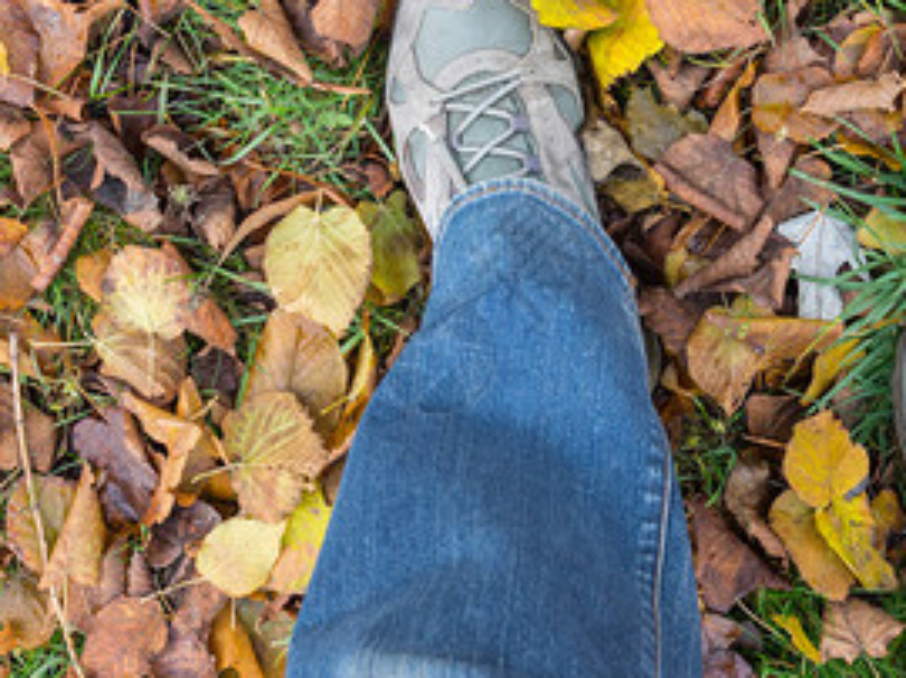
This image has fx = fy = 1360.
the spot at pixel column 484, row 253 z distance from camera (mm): 705
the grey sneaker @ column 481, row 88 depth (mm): 769
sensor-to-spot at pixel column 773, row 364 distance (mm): 771
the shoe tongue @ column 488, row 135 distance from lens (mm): 768
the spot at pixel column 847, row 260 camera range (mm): 766
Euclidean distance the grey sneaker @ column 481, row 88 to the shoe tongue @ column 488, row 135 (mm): 27
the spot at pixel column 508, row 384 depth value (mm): 656
